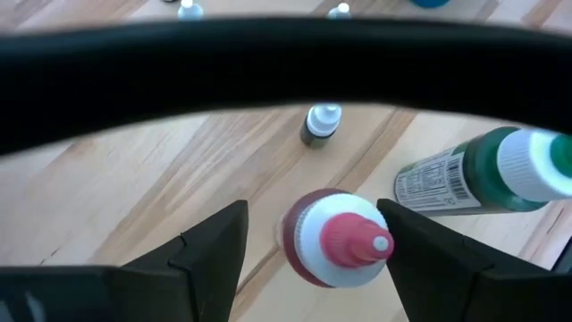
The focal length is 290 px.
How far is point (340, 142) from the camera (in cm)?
19.2
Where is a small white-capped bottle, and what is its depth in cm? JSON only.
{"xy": [191, 12], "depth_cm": 19.6}
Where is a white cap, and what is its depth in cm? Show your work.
Position in the image: (324, 114)
Endpoints: (307, 120), (340, 120)
Apparent size = 340 - 307 = 33 px
True size ~ 1.9 cm
Distance from the camera = focal length * true size / apparent size = 290 * 1.9 / 33 = 16.7 cm
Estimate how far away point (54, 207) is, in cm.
17.5
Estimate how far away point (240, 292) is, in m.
0.172
